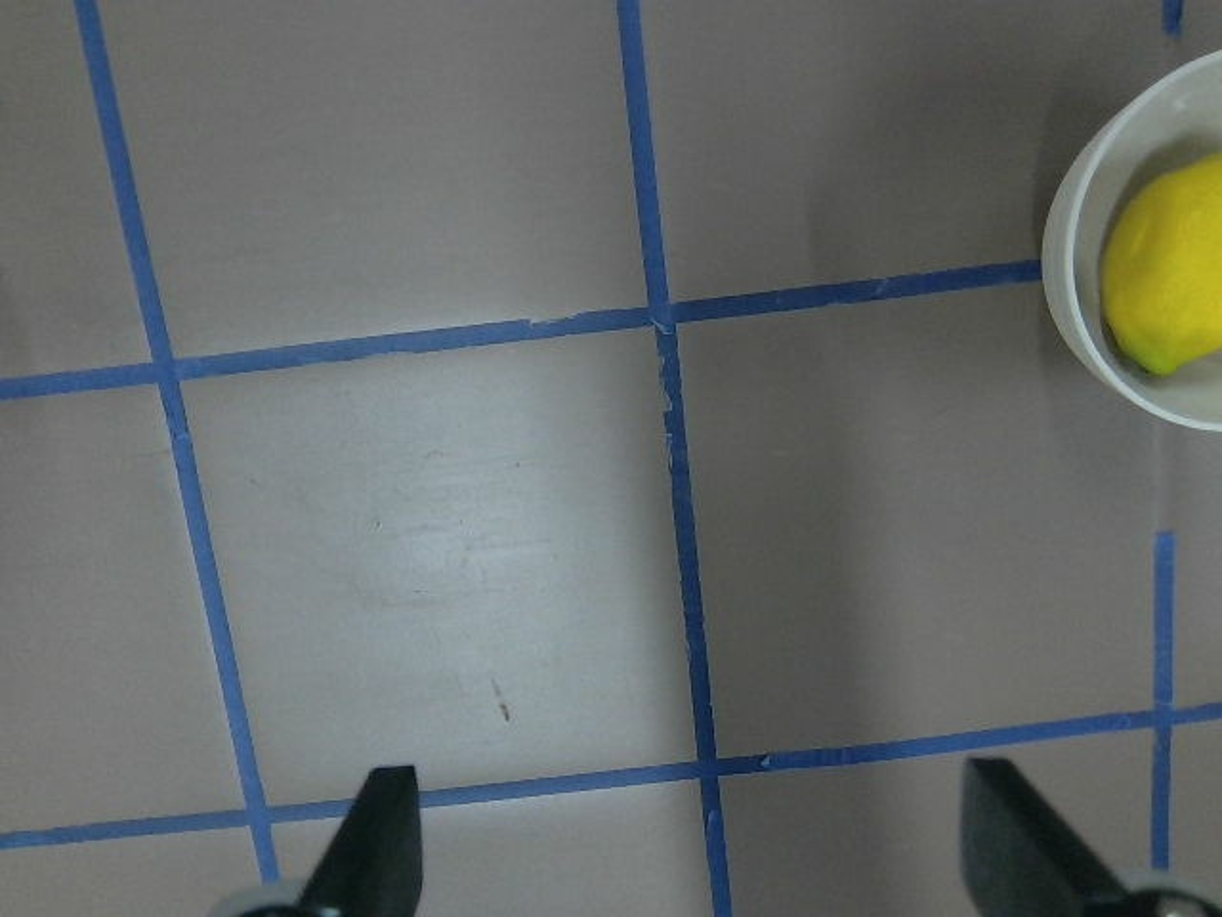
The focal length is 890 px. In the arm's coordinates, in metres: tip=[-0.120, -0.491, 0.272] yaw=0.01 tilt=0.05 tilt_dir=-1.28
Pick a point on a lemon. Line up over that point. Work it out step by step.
Lemon: pixel (1165, 247)
Going straight down, the gripper lands at: (637, 489)
Offset right in the picture ≈ 0.220 m
Offset up in the picture ≈ 0.108 m
Picture right, in the arm's axes = (cos(yaw), sin(yaw)) = (cos(0.01), sin(0.01)) = (1.000, 0.010)
Picture up, in the arm's axes = (-sin(yaw), cos(yaw)) = (-0.010, 1.000)
Move = offset right × picture right + offset up × picture up = 0.220 × (1.000, 0.010) + 0.108 × (-0.010, 1.000) = (0.219, 0.110) m
New position = tip + move = (-0.120, -0.491) + (0.219, 0.110) = (0.099, -0.381) m
Distance to move = √(0.219² + 0.110²) = 0.245 m
Lined up before the move (within 0.02 m)? 0.245 ≥ 0.02, so no
